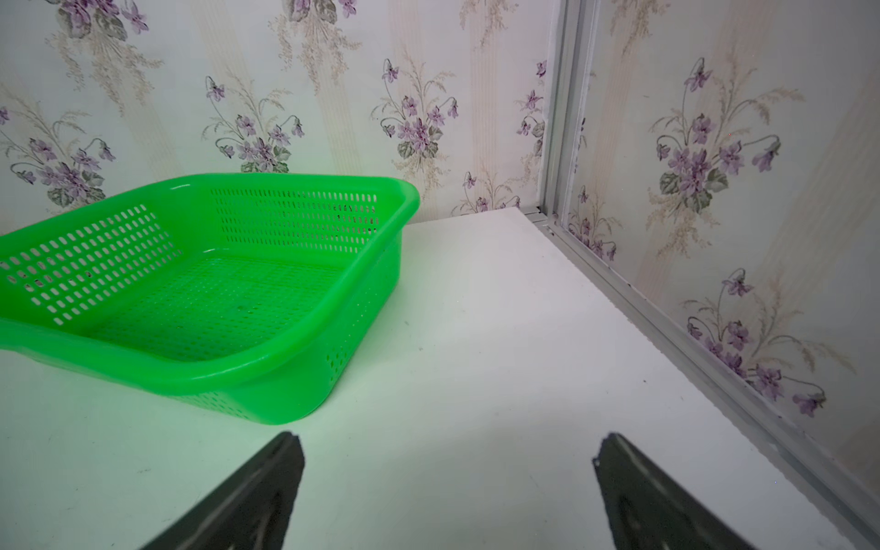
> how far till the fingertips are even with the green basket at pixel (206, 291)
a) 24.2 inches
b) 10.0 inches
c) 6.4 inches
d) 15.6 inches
b
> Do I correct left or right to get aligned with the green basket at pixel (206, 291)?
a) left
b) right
a
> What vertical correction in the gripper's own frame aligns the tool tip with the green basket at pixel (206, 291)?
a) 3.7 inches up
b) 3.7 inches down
b
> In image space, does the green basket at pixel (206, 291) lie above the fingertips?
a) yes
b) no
a
